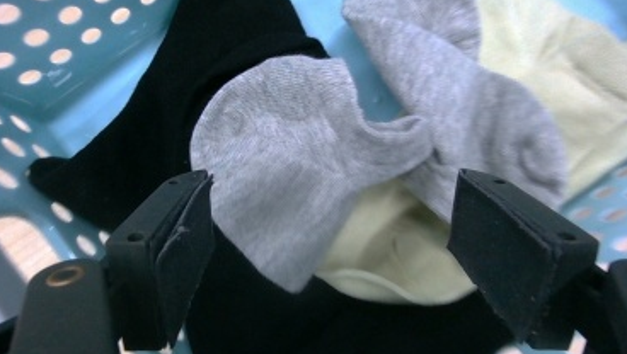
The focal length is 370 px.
What's the camera depth reading for the perforated blue plastic basket at (12, 43) (cm)? Answer: About 12.6 cm
What's the camera depth reading for the pale yellow sock at (396, 251) (cm)? Answer: About 16.5 cm
What's the camera depth reading for the light grey knitted sock at (310, 162) (cm)? Answer: About 13.6 cm
What's the camera depth reading for the spot at (84, 222) (cm)? Answer: About 13.5 cm
What's the camera depth reading for the spot at (532, 205) (cm)? Answer: About 7.9 cm
